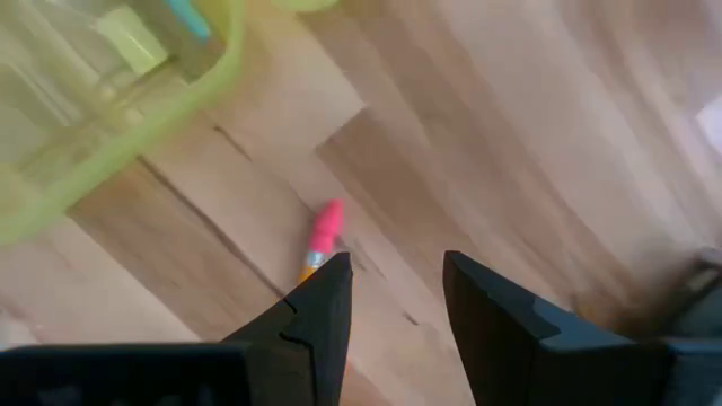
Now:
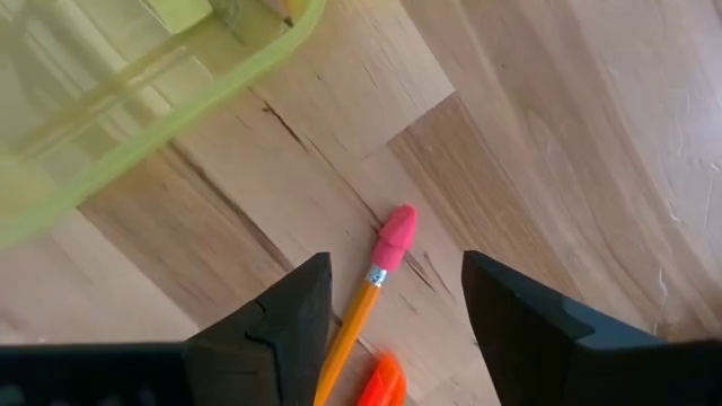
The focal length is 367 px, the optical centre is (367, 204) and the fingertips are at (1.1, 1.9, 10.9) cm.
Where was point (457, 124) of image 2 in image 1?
[371, 133]
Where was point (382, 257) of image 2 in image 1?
[317, 243]
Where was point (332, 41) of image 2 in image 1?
[263, 73]
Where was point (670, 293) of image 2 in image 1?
[577, 269]
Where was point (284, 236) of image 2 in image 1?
[237, 231]
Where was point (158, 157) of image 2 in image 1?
[130, 169]
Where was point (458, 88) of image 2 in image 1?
[368, 104]
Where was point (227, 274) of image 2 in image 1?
[194, 267]
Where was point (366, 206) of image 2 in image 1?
[302, 203]
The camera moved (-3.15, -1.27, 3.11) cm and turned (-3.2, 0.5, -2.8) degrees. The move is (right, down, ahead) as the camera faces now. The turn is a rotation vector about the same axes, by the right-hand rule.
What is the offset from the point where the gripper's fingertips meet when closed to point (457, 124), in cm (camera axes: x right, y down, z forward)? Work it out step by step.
In image 1: (371, 133)
Lens distortion: small
With the camera's turn undone = (371, 133) rotated by (3.2, -0.5, 2.8) degrees = (372, 112)
Shift in x = 372 - 457 = -85 px
Pixels from centre = 372 - 367 = 5 px
Depth = (focal length × move right - pixels from centre × move ahead) / shift = (367 × (-3.15) - 5 × 3.11) / (-85) = (-1156.05 - 15.55) / (-85) = -1171.6 / (-85) = 13.8 cm
Right of the camera = (x - centre x) × depth / focal length = (457 - 367) × 13.8 / 367 = 3.4 cm
Down from the camera = (y - centre y) × depth / focal length = (124 - 204) × 13.8 / 367 = -3.0 cm
From the fingertips = (right, down, depth) - fingertips = (3.4, -3.0, 13.8) - (1.1, 1.9, 10.9) = (2.3, -4.9, 2.9) cm
Between the fingers? no
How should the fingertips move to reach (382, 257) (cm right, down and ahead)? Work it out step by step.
In image 1: (317, 243)
Lens distortion: small
With the camera's turn undone = (317, 243) rotated by (3.2, -0.5, 2.8) degrees = (313, 220)
Shift in x = 313 - 382 = -69 px
Pixels from centre = 313 - 367 = -54 px
Depth = (focal length × move right - pixels from centre × move ahead) / shift = (367 × (-3.15) - (-54) × 3.11) / (-69) = (-1156.05 - (-167.94)) / (-69) = -988.11 / (-69) = 14.3 cm
Right of the camera = (x - centre x) × depth / focal length = (382 - 367) × 14.3 / 367 = 0.6 cm
Down from the camera = (y - centre y) × depth / focal length = (257 - 204) × 14.3 / 367 = 2.1 cm
From the fingertips = (right, down, depth) - fingertips = (0.6, 2.1, 14.3) - (1.1, 1.9, 10.9) = (-0.5, 0.2, 3.4) cm
Between the fingers? no
